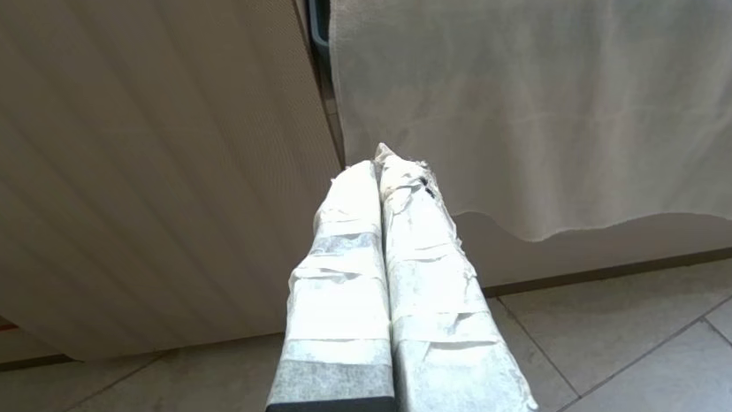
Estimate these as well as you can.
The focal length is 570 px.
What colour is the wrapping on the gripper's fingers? Mostly white
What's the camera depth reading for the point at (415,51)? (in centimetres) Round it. 39 cm
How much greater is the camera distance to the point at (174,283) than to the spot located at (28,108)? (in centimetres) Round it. 23 cm
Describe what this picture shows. Two wrapped gripper fingers point toward a hanging piece of plain cloth, with a ribbed beige surface to the left and a floor below.
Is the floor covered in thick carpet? No, the floor is covered in tiles.
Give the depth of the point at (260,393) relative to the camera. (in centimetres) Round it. 73 cm
